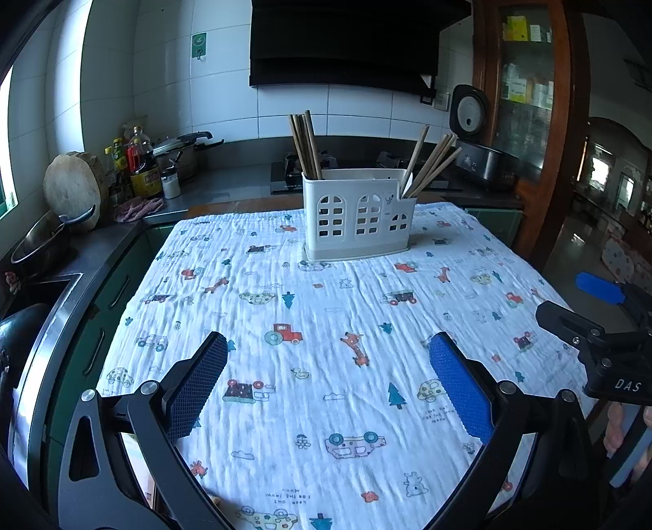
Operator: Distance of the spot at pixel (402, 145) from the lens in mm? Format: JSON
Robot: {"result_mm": 1173}
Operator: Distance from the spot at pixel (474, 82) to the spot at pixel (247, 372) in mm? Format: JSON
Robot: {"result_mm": 1662}
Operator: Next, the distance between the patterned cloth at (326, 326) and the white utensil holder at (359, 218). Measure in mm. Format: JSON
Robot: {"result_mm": 181}
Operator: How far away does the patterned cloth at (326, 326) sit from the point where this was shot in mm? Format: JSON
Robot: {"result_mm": 309}
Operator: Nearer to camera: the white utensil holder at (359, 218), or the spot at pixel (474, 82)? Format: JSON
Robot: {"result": "white utensil holder at (359, 218)"}
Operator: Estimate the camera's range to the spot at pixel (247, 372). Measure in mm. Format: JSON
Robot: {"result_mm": 249}
